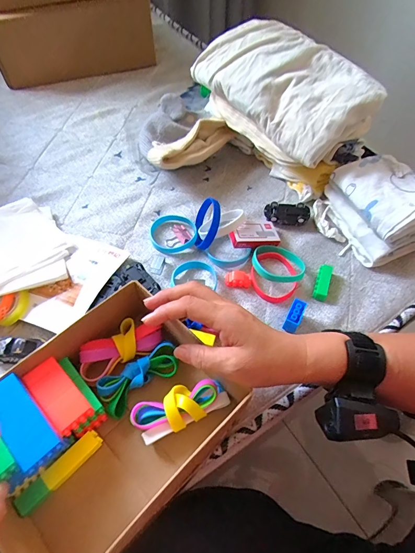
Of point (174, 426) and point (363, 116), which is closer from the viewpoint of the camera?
point (174, 426)

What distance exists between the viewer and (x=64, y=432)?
0.983 feet

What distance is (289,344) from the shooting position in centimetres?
30.1

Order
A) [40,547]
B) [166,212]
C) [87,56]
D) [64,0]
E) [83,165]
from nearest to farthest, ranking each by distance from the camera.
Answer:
[40,547]
[166,212]
[83,165]
[64,0]
[87,56]

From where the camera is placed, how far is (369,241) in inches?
17.86

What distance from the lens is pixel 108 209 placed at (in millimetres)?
522

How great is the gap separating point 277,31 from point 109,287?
1.455 ft

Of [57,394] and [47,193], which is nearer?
[57,394]

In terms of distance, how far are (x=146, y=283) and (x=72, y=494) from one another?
23.0 centimetres

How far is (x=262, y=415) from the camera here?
0.367 m

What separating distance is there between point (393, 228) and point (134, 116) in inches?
19.91

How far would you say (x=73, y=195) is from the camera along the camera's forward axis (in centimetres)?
54.0

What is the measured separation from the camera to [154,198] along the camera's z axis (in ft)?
1.775

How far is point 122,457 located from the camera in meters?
0.330

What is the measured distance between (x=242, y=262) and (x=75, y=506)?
0.326 meters

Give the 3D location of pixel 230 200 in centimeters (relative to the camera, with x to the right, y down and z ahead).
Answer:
(3.6, -12.0, 53.9)

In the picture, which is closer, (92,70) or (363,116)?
(363,116)

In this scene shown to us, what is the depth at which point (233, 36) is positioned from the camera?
1.731 feet

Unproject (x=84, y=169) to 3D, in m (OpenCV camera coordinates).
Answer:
(-0.205, -0.179, 0.573)

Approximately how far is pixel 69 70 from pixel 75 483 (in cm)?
79.7

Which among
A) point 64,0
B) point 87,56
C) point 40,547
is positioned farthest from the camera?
point 87,56

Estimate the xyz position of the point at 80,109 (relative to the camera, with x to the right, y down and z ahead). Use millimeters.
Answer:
(-247, -325, 665)

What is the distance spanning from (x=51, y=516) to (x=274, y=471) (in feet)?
3.264
